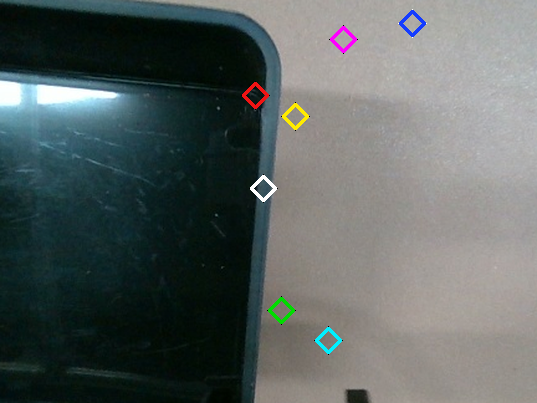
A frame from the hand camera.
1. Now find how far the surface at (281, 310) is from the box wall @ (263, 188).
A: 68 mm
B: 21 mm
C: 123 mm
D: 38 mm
C
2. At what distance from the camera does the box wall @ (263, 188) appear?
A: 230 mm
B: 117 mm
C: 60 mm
B
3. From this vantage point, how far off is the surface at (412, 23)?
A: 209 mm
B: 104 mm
A
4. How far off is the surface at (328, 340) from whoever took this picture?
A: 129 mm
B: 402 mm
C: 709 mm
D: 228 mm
D
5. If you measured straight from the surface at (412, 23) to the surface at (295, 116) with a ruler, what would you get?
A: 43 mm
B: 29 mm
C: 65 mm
C
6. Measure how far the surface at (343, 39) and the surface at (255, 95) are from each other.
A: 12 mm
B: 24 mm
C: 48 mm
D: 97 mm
C
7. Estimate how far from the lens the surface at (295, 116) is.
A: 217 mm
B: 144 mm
A
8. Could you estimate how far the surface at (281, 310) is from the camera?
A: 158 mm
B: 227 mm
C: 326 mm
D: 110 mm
B
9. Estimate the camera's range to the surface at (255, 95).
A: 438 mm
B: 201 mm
B
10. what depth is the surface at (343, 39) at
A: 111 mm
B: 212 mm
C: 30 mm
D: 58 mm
B
